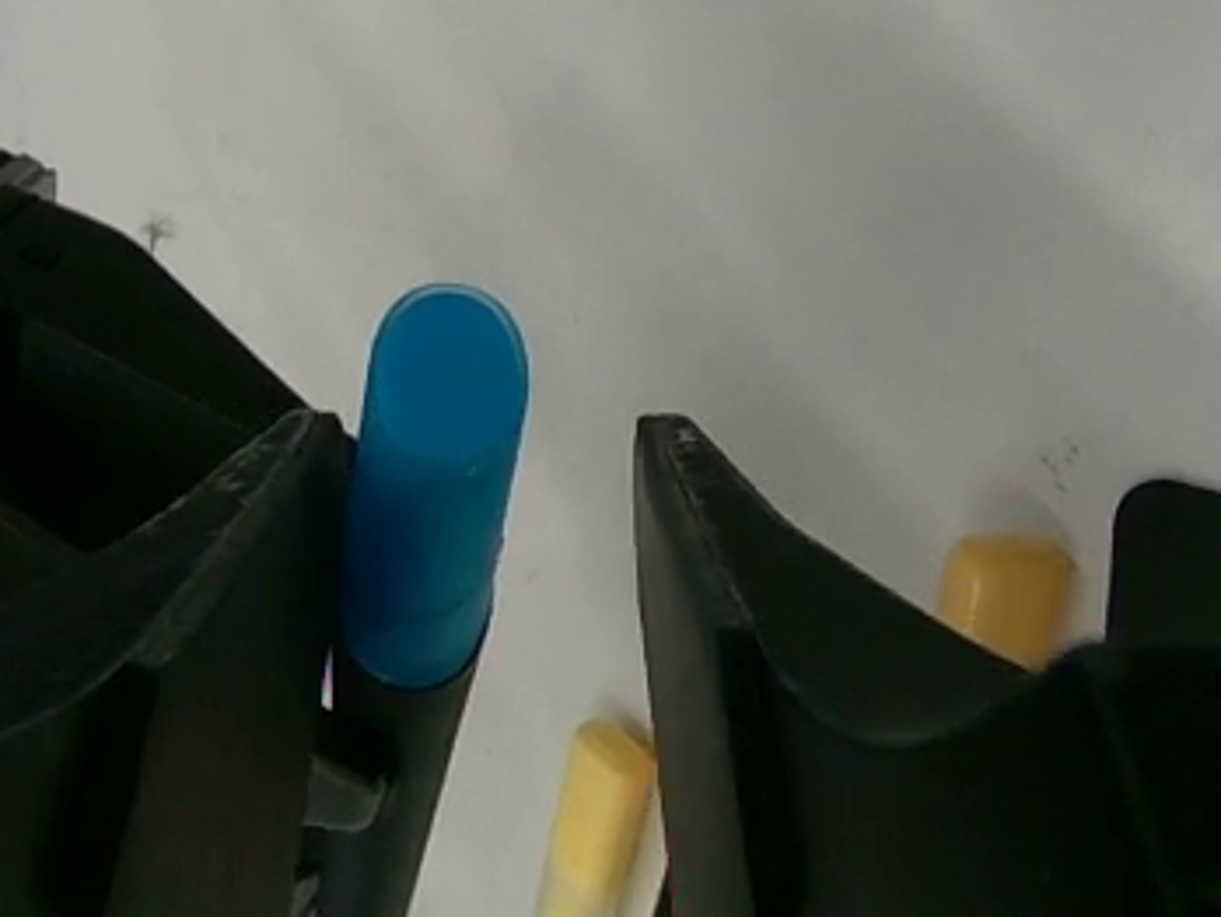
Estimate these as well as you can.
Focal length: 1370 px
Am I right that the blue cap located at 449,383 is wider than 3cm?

no

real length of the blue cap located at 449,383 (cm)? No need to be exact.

4cm

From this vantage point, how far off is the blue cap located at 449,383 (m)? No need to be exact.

0.13m

